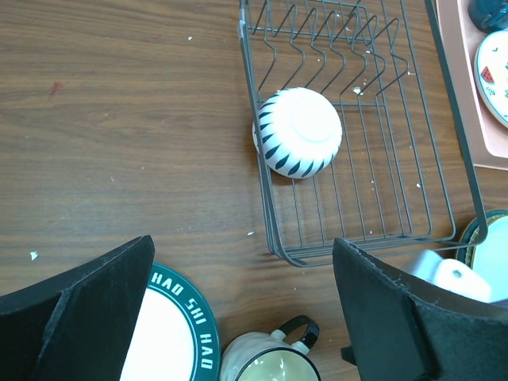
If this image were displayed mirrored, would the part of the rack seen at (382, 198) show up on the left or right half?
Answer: Left
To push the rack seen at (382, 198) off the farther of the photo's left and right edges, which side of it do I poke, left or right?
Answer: Right
